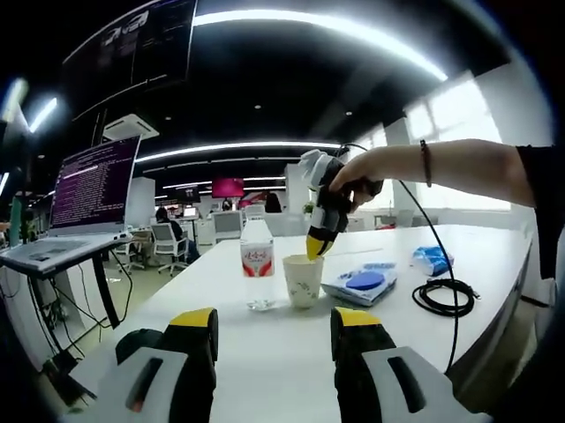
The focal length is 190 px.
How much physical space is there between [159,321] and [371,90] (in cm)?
351.7

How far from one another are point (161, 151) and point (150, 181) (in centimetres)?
112.6

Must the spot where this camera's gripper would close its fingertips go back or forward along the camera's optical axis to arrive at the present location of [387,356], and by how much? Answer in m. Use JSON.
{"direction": "back", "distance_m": 0.072}

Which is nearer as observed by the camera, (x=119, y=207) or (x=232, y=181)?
(x=119, y=207)

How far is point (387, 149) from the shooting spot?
0.22m

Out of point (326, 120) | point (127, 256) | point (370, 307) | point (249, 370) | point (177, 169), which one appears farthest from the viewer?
point (177, 169)

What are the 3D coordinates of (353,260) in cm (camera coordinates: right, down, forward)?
(24.4, 11.6, 56.7)

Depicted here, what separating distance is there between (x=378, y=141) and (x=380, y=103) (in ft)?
3.32

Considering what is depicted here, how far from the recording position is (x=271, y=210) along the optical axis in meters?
3.10

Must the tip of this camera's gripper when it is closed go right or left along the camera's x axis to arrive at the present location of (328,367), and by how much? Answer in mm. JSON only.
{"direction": "right", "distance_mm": 56}

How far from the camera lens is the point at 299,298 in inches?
11.52

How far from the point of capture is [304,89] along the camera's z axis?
2.38 meters

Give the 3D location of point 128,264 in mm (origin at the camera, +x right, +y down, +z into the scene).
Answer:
(-2801, 752, 2608)

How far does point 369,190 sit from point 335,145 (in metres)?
4.87

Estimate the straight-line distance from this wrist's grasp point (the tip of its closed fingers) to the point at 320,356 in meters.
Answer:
0.12

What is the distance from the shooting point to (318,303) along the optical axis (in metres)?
0.31

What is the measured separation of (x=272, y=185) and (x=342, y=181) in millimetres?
4715

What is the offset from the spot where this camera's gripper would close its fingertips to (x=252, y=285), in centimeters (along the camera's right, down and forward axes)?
(-3.9, 4.8, 16.4)

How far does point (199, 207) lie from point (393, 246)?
393.4 cm

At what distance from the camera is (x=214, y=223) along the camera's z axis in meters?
2.75

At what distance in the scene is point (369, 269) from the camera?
0.43 meters

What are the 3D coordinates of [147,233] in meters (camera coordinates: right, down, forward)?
(-2.417, 0.174, 2.857)

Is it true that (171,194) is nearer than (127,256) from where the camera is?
No

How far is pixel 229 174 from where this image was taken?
15.189 ft

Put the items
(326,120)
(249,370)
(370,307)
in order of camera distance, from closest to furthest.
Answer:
(249,370) → (370,307) → (326,120)

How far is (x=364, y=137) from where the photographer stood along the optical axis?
3.90 m

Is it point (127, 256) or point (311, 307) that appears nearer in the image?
point (311, 307)
